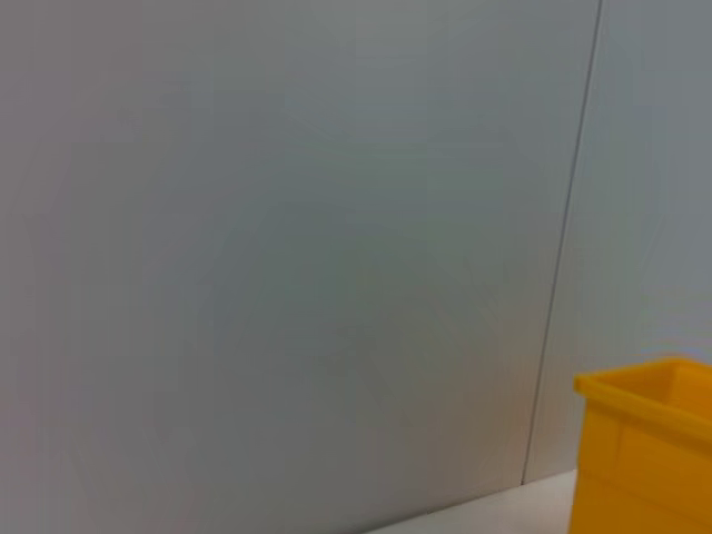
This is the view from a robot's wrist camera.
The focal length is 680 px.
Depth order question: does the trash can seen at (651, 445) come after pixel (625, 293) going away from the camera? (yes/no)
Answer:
No
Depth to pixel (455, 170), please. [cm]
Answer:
The depth is 43.9cm.
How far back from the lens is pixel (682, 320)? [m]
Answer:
Maybe 0.666m.
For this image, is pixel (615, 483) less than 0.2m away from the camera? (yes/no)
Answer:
No
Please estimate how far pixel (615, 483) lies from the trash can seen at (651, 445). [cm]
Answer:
~3.8cm
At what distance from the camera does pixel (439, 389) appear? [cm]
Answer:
47.3cm or so.
